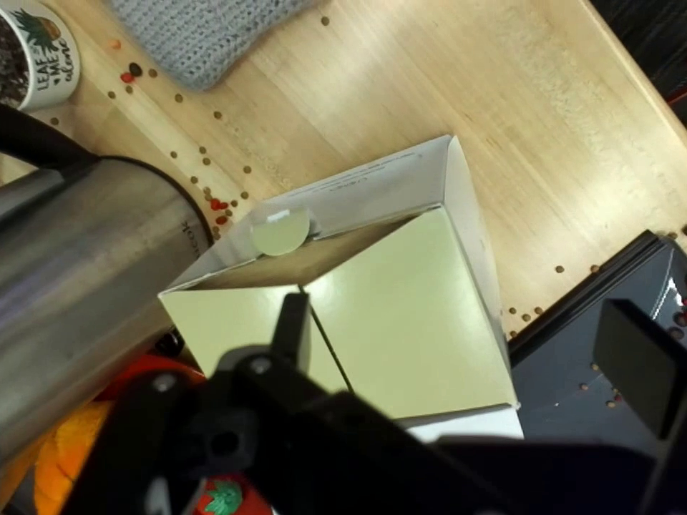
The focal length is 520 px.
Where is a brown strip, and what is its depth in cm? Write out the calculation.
Location: (322, 254)
Edge pixels: (299, 248), (310, 282)
Size in the image = √((310 − 299)² + (282 − 248)²) = 36 px
Actual size ≈ 1.7 cm
Depth = focal length × actual size ÷ size in the image = 520 × 1.7 ÷ 36 = 24.6 cm
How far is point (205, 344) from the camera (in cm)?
27.9
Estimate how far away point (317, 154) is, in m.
0.385
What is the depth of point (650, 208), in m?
0.358
